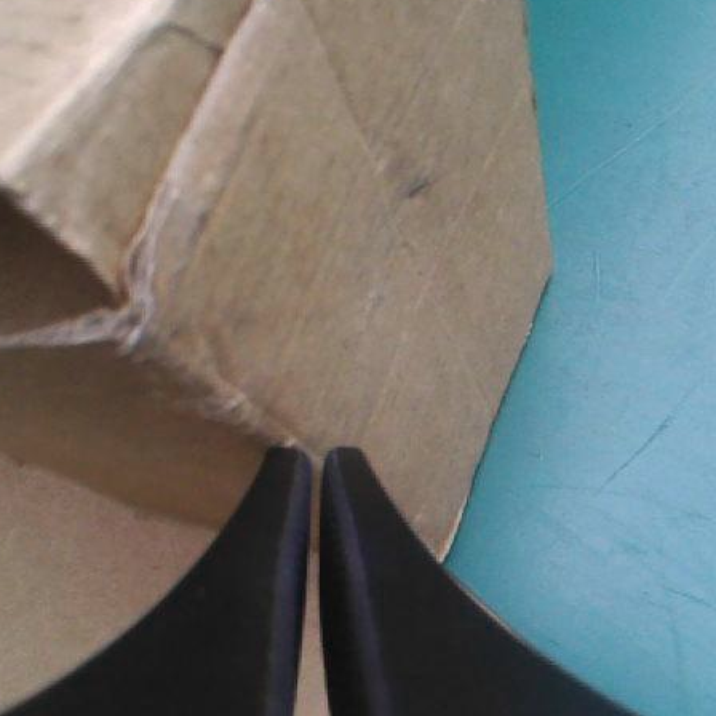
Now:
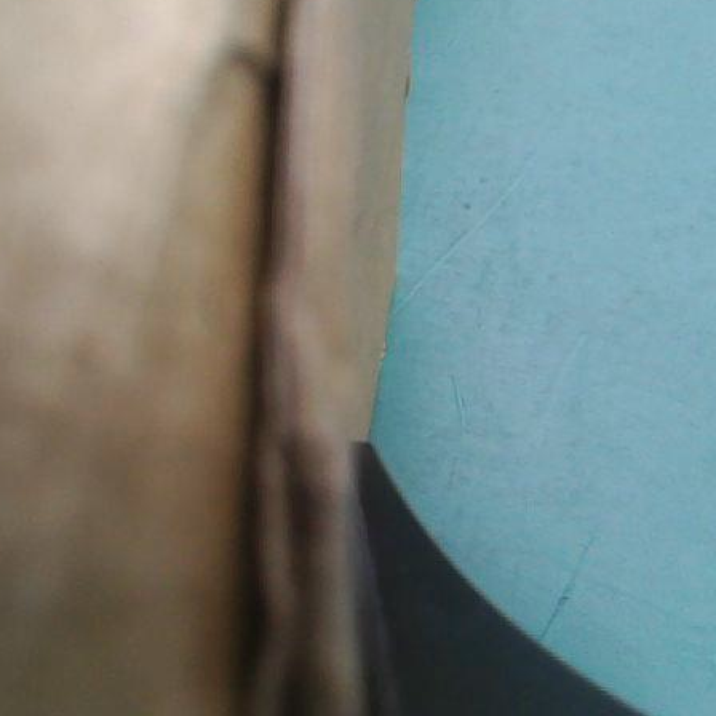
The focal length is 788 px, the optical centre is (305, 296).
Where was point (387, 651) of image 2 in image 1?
on the gripper
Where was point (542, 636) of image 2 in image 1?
[638, 452]
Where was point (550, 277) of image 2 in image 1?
[694, 183]
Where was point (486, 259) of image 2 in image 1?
[639, 166]
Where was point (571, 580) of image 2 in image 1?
[672, 414]
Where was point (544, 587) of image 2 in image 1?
[647, 416]
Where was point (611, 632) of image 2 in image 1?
[701, 456]
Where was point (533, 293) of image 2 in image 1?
[676, 194]
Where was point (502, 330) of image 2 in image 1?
[644, 221]
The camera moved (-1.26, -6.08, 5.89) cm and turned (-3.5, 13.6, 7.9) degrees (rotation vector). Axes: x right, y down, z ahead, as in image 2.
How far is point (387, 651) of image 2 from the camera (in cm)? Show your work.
In image 1: it moves with the camera, so can't triangulate
Depth by eye: about 7.0 cm
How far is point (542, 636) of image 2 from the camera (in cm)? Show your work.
In image 1: (638, 452)
Lens distortion: small
Corrected for the turn = (638, 452) rotated by (3.5, -13.6, -7.9) degrees = (446, 362)
Disparity in y = 362 - 636 = -274 px
Pixels from centre = 362 - 296 = 66 px
Depth = (focal length * move down - pixels from centre * move ahead) / disparity = (788 * (-6.08) - 66 * 5.89) / (-274) = (-4791.04 - 388.74) / (-274) = -5179.78 / (-274) = 18.9 cm
